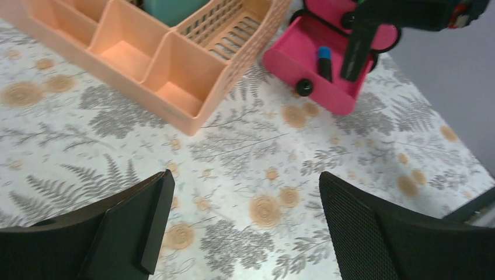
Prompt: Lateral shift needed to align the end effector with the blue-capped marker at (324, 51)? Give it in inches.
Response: 5.9 inches right

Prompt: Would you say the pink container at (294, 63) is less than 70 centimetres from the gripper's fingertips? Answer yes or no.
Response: yes

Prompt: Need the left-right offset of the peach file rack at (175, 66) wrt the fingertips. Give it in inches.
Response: 3.9 inches left

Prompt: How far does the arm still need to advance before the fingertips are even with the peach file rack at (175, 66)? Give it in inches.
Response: 8.6 inches

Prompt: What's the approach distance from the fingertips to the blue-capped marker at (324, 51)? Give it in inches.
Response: 14.7 inches

